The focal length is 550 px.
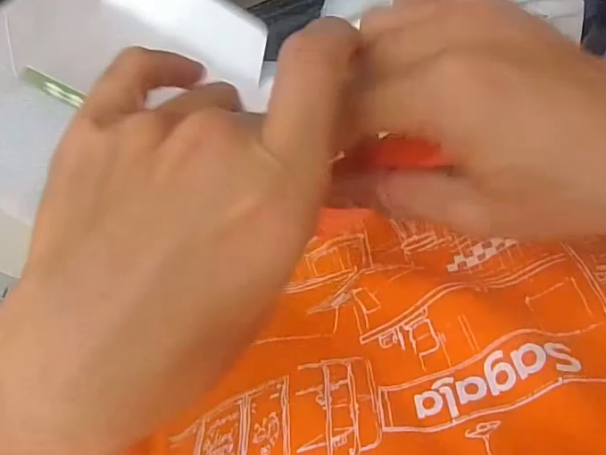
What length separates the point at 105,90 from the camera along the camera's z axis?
16.2 centimetres

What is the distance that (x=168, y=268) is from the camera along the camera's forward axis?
0.14m

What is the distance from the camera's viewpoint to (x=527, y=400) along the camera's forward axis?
19.4 centimetres

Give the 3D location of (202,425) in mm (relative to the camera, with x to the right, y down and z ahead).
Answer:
(-48, 95, 250)

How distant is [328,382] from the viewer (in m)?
0.24

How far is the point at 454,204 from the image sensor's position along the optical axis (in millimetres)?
185

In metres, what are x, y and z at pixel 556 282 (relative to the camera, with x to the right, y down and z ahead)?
(0.119, 0.025, 0.237)

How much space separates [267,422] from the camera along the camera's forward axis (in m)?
0.23

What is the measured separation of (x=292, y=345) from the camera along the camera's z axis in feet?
0.92

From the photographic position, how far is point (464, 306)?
9.61 inches

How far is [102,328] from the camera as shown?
135mm
